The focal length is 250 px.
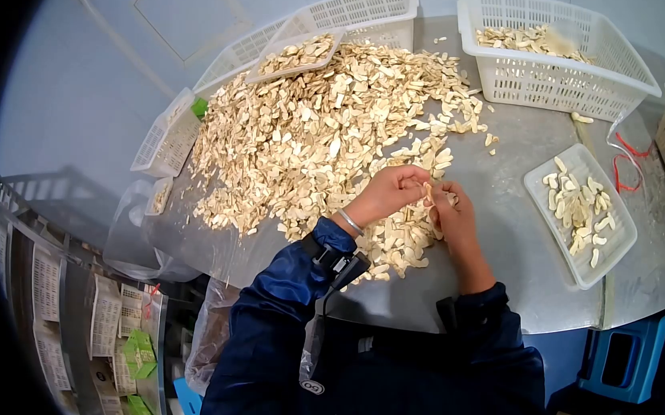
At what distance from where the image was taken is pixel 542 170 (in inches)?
14.39

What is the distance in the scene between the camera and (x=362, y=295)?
0.464 m

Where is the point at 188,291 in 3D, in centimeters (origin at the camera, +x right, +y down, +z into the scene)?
(-135.1, 78.6, 189.8)

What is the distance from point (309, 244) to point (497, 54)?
1.615 feet

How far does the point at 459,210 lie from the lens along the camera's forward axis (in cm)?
34.0

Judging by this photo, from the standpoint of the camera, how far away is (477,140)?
0.472 m

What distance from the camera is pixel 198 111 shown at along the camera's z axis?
1.244 meters

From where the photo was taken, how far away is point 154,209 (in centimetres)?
112.1

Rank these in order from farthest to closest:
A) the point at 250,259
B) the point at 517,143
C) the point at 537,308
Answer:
the point at 250,259
the point at 517,143
the point at 537,308

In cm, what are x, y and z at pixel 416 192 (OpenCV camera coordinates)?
(12.8, -2.3, 36.2)

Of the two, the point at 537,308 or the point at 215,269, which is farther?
the point at 215,269

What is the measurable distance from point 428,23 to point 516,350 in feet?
3.683

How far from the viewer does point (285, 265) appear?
353 mm

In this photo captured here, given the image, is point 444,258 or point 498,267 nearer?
point 498,267

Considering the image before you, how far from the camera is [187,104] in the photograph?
945 mm

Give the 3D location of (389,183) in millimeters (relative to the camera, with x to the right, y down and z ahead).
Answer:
(85, -36, 357)

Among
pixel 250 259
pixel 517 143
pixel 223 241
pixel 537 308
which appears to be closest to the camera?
pixel 537 308

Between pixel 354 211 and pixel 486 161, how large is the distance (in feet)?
1.078

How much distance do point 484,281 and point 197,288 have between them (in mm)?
2096

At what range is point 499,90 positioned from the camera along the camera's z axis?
0.429 metres

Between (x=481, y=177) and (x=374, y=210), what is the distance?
0.890 feet

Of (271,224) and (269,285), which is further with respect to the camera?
(271,224)

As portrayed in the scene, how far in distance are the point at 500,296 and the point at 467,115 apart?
0.424 m
